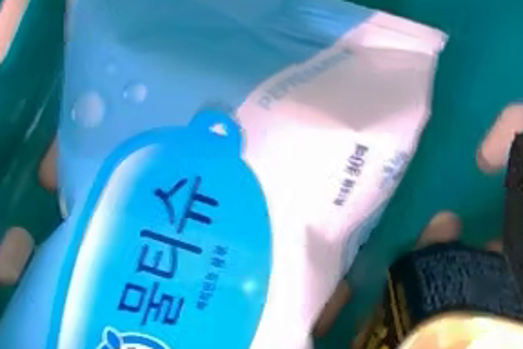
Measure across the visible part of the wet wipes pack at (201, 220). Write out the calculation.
Actual size ~ 6.9 cm
Edges: (58, 166), (343, 274)
Apparent size = sqrt((343 - 58)**2 + (274 - 166)**2) = 305 px
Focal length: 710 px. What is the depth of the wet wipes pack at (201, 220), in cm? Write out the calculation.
Distance = focal length * actual size / apparent size = 710 * 6.9 / 305 = 16.1 cm
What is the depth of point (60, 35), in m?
0.195
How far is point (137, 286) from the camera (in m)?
0.155
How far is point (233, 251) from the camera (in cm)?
15.3
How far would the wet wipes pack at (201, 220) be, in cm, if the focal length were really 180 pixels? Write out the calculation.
Distance = focal length * actual size / apparent size = 180 * 6.9 / 305 = 4.1 cm
